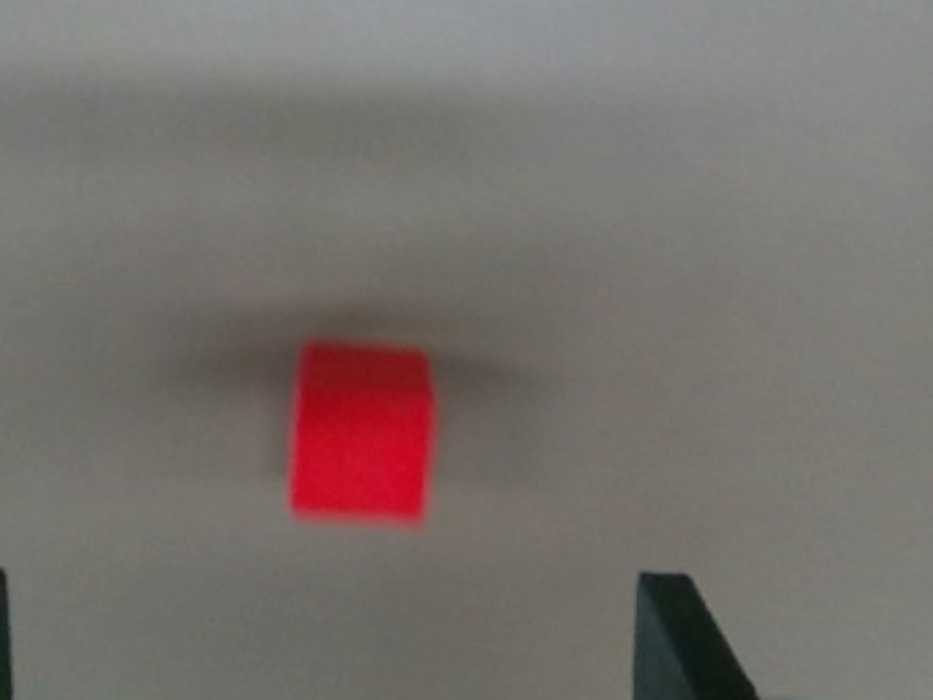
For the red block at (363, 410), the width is two inches.
